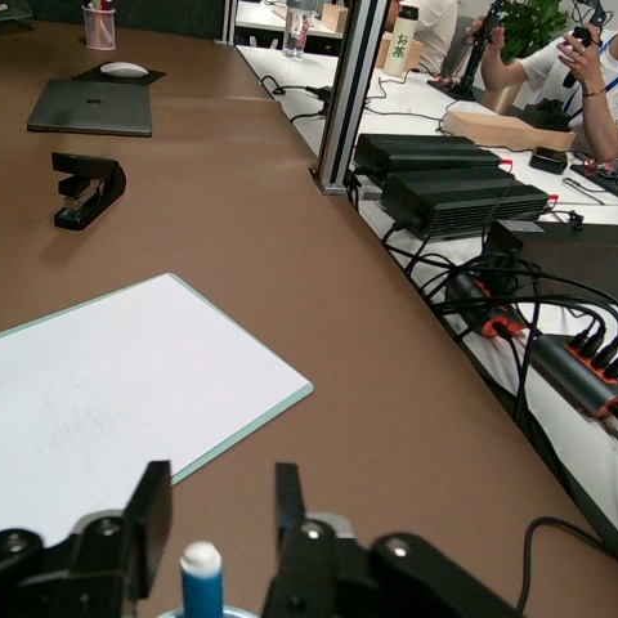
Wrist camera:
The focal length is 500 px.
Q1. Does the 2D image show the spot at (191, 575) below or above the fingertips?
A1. below

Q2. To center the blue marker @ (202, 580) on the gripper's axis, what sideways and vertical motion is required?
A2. left by 0.9cm and down by 3.8cm

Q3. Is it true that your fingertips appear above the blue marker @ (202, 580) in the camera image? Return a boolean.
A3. true

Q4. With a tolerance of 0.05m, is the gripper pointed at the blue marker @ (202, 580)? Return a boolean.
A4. true

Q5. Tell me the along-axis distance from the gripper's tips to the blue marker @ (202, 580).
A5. 0.9cm

